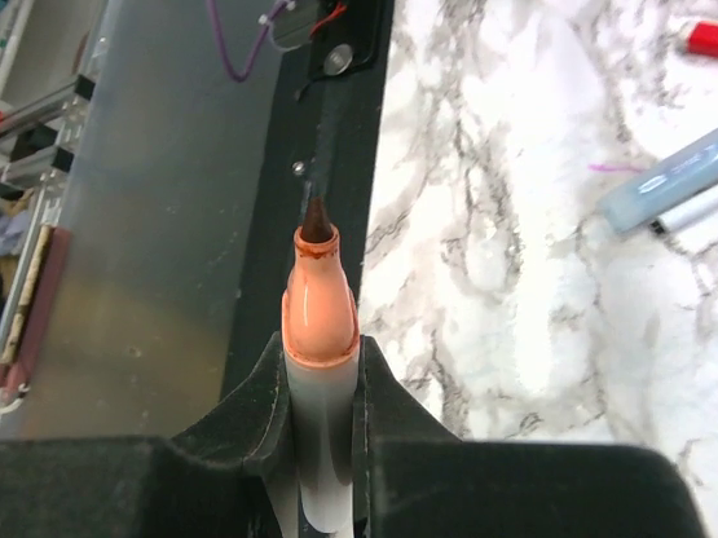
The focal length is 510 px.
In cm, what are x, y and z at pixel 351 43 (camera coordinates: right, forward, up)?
(-0.7, 44.2, 19.5)

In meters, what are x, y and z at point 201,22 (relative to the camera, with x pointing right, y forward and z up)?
(-0.191, 0.615, 0.298)

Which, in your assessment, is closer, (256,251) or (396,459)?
(396,459)

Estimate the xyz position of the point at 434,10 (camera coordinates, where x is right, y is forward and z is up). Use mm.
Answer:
(60, 409, 206)

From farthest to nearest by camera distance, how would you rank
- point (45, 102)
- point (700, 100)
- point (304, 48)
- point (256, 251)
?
point (45, 102), point (304, 48), point (256, 251), point (700, 100)

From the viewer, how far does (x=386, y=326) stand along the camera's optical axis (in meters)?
0.345

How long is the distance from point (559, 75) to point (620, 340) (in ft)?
0.573

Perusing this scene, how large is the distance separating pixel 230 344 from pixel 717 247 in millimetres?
338

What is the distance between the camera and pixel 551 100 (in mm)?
328

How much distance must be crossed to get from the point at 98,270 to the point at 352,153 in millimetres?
348

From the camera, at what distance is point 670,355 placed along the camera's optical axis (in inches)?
9.82

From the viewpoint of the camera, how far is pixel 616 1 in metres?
0.323

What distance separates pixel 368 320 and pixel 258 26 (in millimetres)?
369

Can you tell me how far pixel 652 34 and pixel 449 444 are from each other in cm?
35.1

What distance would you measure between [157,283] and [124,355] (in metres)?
0.077

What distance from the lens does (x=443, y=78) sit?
38.2 centimetres

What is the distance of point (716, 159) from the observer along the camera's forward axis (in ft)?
0.829

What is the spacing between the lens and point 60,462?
0.033 meters

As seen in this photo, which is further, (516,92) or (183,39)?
(183,39)

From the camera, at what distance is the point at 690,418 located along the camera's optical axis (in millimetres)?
237

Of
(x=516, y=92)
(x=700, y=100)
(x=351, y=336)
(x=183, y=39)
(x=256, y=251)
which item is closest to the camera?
(x=351, y=336)

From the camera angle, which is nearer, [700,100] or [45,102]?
[700,100]

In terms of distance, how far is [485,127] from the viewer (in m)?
0.349
